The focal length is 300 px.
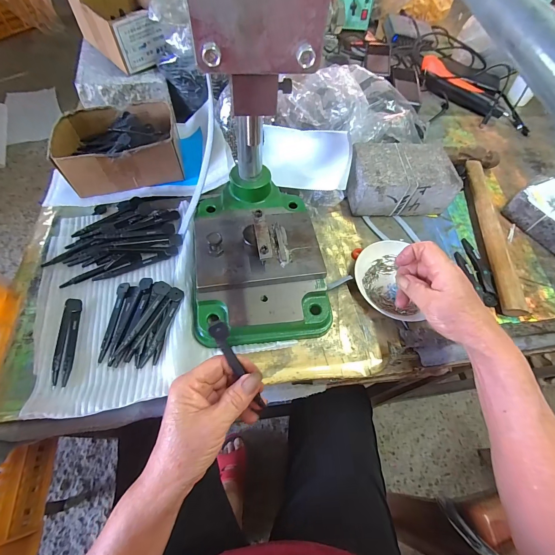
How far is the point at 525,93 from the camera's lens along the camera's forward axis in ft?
2.070

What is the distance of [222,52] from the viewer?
17.2 centimetres

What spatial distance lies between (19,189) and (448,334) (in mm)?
1375

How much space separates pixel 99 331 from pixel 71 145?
11.41 inches

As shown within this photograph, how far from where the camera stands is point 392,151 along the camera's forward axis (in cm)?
45.1

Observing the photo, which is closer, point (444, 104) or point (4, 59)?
point (444, 104)

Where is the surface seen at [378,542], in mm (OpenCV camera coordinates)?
(117, 308, 344)

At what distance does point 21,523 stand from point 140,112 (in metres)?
0.591

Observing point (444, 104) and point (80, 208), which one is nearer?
point (80, 208)

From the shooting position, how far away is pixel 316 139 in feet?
1.434

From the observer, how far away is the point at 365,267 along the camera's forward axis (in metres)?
0.408

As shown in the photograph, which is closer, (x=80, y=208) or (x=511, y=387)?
(x=511, y=387)

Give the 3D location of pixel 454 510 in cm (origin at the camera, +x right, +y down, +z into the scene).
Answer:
(25.8, 34.0, 43.3)

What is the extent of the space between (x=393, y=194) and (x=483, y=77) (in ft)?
1.459

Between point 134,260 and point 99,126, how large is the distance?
0.230 meters

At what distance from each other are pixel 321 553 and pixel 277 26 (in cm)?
47.0

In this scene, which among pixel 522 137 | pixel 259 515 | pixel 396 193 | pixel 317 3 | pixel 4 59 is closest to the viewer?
pixel 317 3

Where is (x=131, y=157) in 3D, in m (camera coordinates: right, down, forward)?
(-0.196, -0.161, 0.398)

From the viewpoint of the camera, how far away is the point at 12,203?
1.017m

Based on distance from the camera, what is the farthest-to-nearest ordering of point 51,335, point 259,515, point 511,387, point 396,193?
1. point 259,515
2. point 396,193
3. point 51,335
4. point 511,387

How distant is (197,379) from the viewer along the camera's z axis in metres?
0.246

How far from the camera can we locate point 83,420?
12.01 inches

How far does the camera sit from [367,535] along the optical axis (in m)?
0.349
